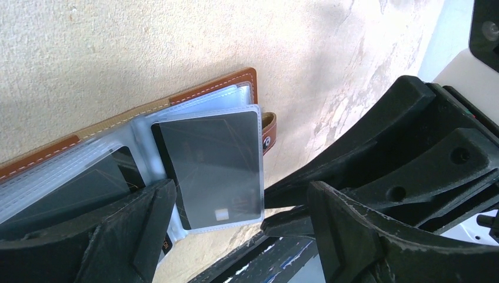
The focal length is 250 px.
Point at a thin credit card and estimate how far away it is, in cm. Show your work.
Position in the image: (208, 145)
Endpoints: (168, 177), (260, 164)
Span in pixels = sqrt((260 - 168)^2 + (177 - 164)^2) = 93 px
Actual span: about 5.4 cm
Depth = focal length * actual span / span in pixels = 250 * 5.4 / 93 = 14.5 cm
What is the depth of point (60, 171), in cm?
10.3
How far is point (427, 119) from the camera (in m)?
0.142
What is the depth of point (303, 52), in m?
0.213
